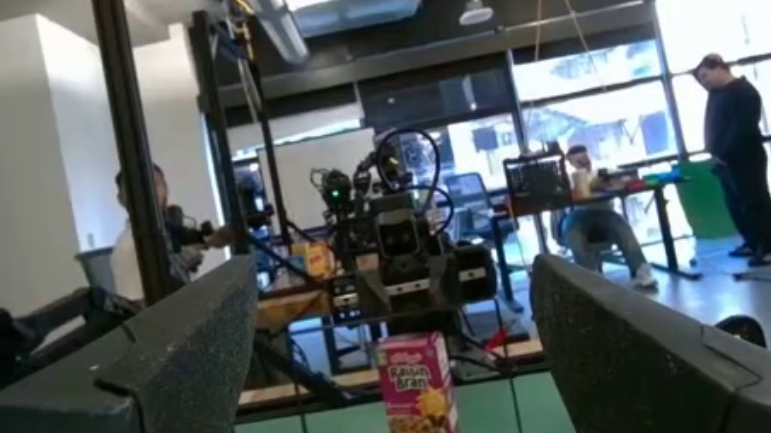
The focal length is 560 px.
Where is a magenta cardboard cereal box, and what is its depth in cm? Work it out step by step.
Pixel: (413, 358)
Opposite edges: (384, 398), (451, 387)
Apparent size = √((451 − 384)² + (398 − 387)²) = 68 px
Actual size ≈ 8.0 cm
Distance = focal length × actual size ÷ apparent size = 560 × 8.0 ÷ 68 = 65.9 cm
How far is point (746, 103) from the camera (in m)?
3.881
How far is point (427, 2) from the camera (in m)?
4.673
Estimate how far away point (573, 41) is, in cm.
465.9
